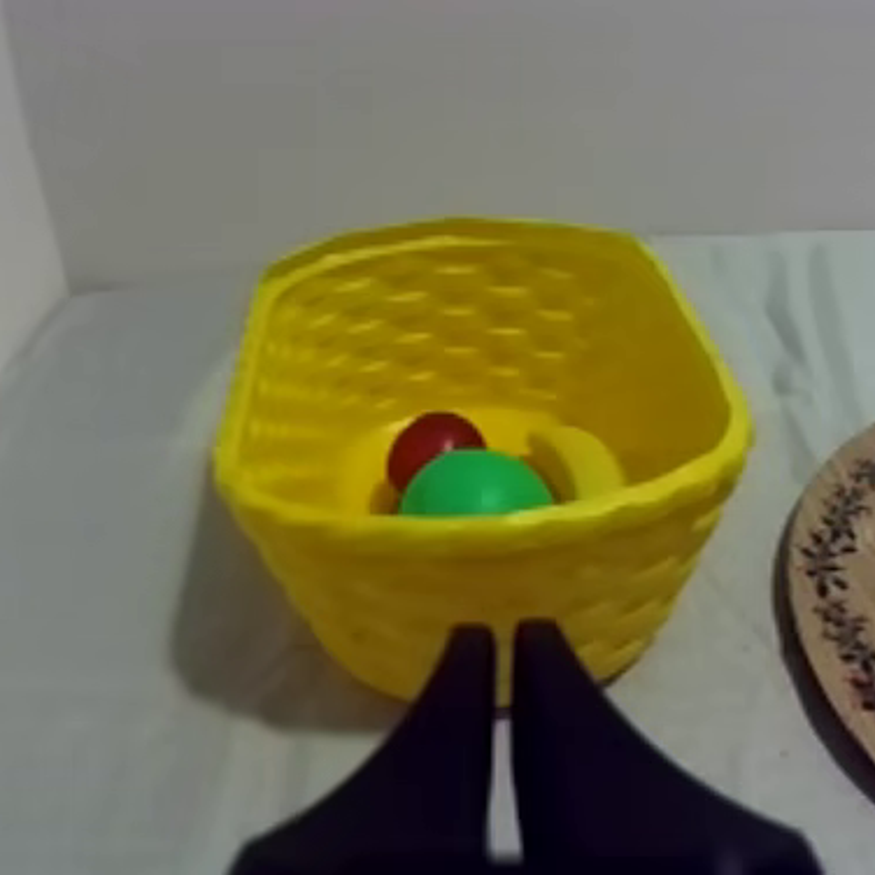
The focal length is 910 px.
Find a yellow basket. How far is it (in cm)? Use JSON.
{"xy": [478, 317], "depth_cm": 47.8}
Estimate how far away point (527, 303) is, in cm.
47.1
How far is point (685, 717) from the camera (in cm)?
32.8
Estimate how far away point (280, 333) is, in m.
0.414
